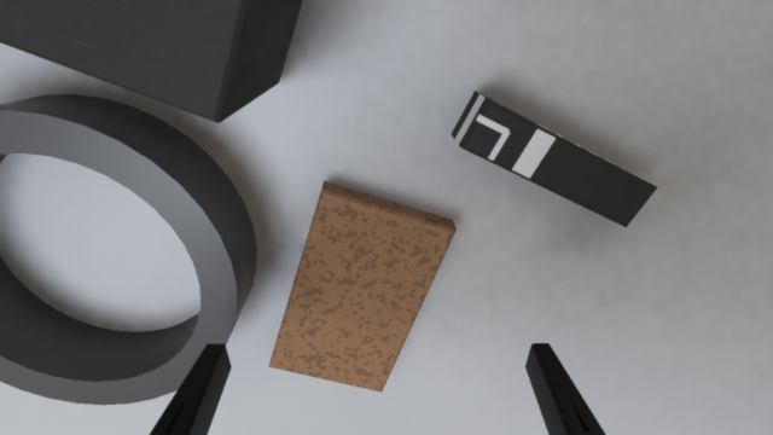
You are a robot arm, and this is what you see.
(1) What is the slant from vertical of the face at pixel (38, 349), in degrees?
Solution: 0°
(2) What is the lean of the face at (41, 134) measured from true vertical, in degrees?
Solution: 90°
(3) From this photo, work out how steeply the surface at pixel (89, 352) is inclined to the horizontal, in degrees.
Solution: 90°
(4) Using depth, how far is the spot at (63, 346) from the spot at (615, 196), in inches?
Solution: 7.3 in
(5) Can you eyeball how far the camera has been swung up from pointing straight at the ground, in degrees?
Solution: 25°
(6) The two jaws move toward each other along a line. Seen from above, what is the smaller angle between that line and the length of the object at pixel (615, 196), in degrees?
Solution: 25°
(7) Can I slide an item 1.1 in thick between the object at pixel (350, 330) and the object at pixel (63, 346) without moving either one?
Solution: Nope
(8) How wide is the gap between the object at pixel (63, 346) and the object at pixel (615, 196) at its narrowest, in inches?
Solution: 2.7 in
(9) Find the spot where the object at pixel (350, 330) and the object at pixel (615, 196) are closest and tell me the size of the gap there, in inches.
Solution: 1.0 in
